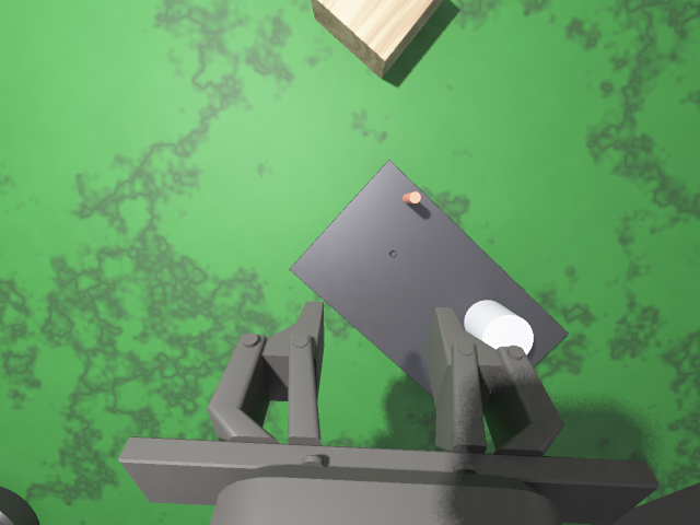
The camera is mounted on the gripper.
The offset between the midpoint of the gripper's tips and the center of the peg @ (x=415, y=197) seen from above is 5.9 centimeters.
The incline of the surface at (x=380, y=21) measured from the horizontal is 0°.
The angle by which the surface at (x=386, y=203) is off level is 0°.
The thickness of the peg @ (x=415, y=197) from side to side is 0.7 centimeters.
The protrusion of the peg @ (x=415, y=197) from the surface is 3.2 centimeters.
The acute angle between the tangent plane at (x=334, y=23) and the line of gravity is 1°.
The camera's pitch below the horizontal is 81°.
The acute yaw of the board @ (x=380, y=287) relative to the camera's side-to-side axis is 43°.
